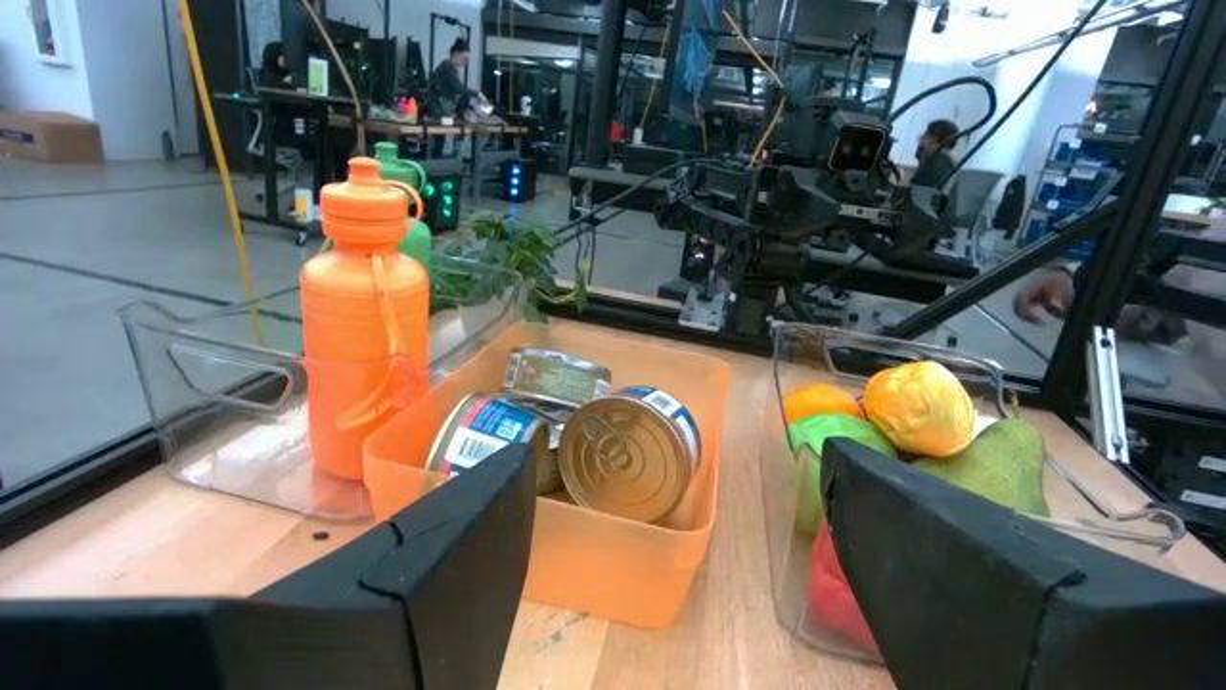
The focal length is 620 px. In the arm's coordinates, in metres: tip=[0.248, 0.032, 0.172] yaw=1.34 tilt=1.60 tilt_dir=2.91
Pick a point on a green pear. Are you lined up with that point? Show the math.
Green pear: at (993, 468)
Where the gripper would land, going straight down: below the picture
Gap right in the picture ≈ 0.216 m
Gap up in the picture ≈ 0.212 m
Picture right, in the arm's axes = (cos(yaw), sin(yaw)) = (cos(1.34), sin(1.34)) = (0.229, 0.973)
Picture up, in the arm's axes = (-sin(yaw), cos(yaw)) = (-0.973, 0.229)
Move = gap right · picture right + gap up · picture up = 0.216 · (0.229, 0.973) + 0.212 · (-0.973, 0.229) = (-0.157, 0.259) m
Target = tip + move = (0.248, 0.032) + (-0.157, 0.259) = (0.091, 0.291) m
Distance to move = √((-0.157)² + 0.259²) = 0.303 m
Lined up (within 0.02 m)? 0.303 ≥ 0.02, so no
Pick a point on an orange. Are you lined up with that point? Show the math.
Orange: at (818, 399)
Where the gripper would land, going straight down: below the picture
Gap right in the picture ≈ 0.150 m
Gap up in the picture ≈ 0.317 m
Picture right, in the arm's axes = (cos(yaw), sin(yaw)) = (cos(1.34), sin(1.34)) = (0.229, 0.973)
Picture up, in the arm's axes = (-sin(yaw), cos(yaw)) = (-0.973, 0.229)
Move = gap right · picture right + gap up · picture up = 0.150 · (0.229, 0.973) + 0.317 · (-0.973, 0.229) = (-0.274, 0.219) m
Target = tip + move = (0.248, 0.032) + (-0.274, 0.219) = (-0.026, 0.251) m
Distance to move = √((-0.274)² + 0.219²) = 0.351 m
Lined up (within 0.02 m)? 0.351 ≥ 0.02, so no
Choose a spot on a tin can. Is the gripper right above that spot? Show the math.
Tin can: at (550, 376)
Where the gripper would land, going straight down: below the picture
Gap right in the picture ≈ -0.044 m
Gap up in the picture ≈ 0.332 m
Picture right, in the arm's axes = (cos(yaw), sin(yaw)) = (cos(1.34), sin(1.34)) = (0.229, 0.973)
Picture up, in the arm's axes = (-sin(yaw), cos(yaw)) = (-0.973, 0.229)
Move = gap right · picture right + gap up · picture up = -0.044 · (0.229, 0.973) + 0.332 · (-0.973, 0.229) = (-0.333, 0.033) m
Target = tip + move = (0.248, 0.032) + (-0.333, 0.033) = (-0.085, 0.065) m
Distance to move = √((-0.333)² + 0.033²) = 0.335 m
Lined up (within 0.02 m)? 0.335 ≥ 0.02, so no
